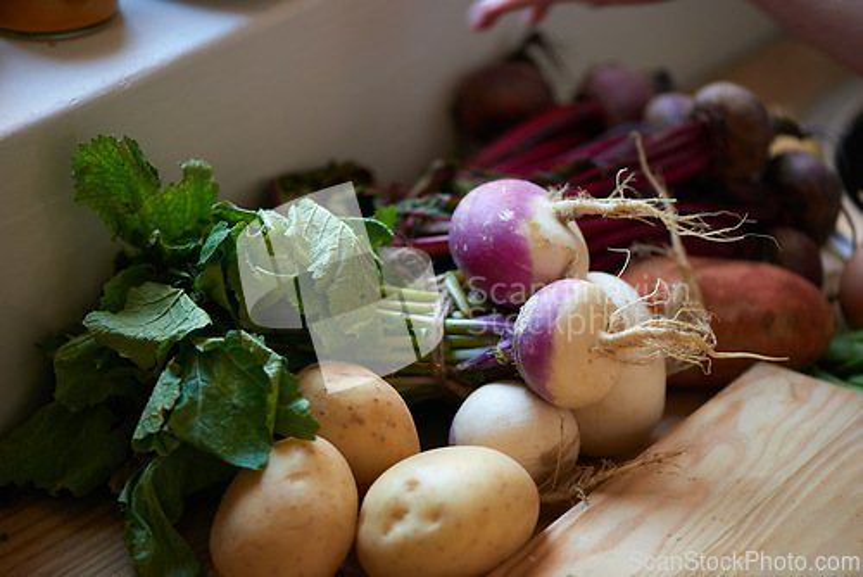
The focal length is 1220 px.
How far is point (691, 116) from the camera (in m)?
0.706
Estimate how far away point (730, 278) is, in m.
0.643
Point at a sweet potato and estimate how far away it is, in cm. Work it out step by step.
Location: (748, 313)
Edge pixels: (623, 275), (831, 337)
Size in pixels = √((831 - 623)² + (337 - 275)²) = 217 px
Physical size ≈ 11.3 cm
Distance = focal length · physical size / size in pixels = 1220 · 11.3 / 217 = 63.5 cm
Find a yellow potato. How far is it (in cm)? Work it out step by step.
Location: (359, 417)
Edge pixels: (313, 365), (399, 460)
Size in pixels = √((399 - 313)² + (460 - 365)²) = 128 px
Physical size ≈ 5.6 cm
Distance = focal length · physical size / size in pixels = 1220 · 5.6 / 128 = 53.4 cm
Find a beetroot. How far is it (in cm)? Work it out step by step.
Location: (736, 128)
Edge pixels: (717, 82), (756, 175)
Size in pixels = √((756 - 717)² + (175 - 82)²) = 101 px
Physical size ≈ 5.8 cm
Distance = focal length · physical size / size in pixels = 1220 · 5.8 / 101 = 70.1 cm
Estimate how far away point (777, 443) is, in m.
0.553
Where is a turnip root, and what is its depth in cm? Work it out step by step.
Location: (539, 234)
Edge pixels: (453, 247), (725, 230)
Size in pixels = √((725 - 453)² + (247 - 230)²) = 273 px
Physical size ≈ 12.5 cm
Distance = focal length · physical size / size in pixels = 1220 · 12.5 / 273 = 55.9 cm
